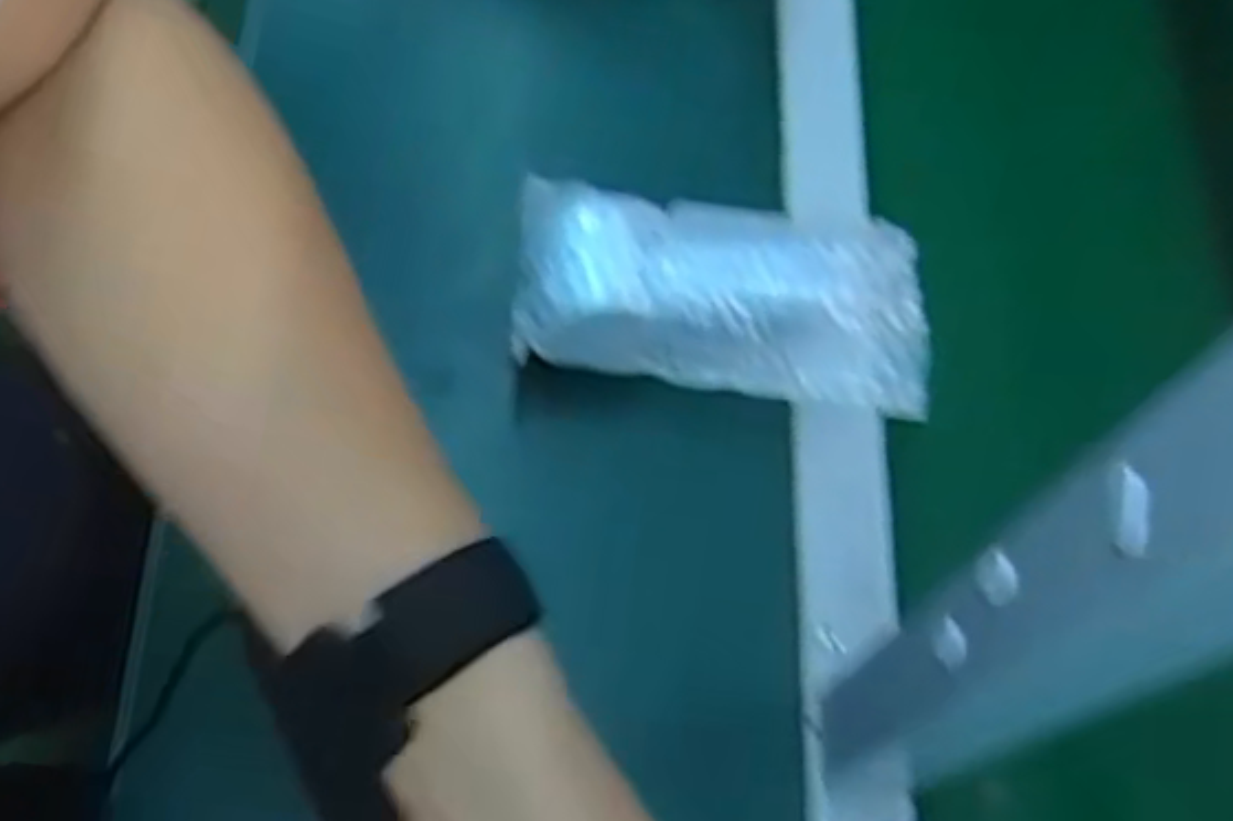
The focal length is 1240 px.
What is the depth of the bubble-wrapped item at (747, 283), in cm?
58.9
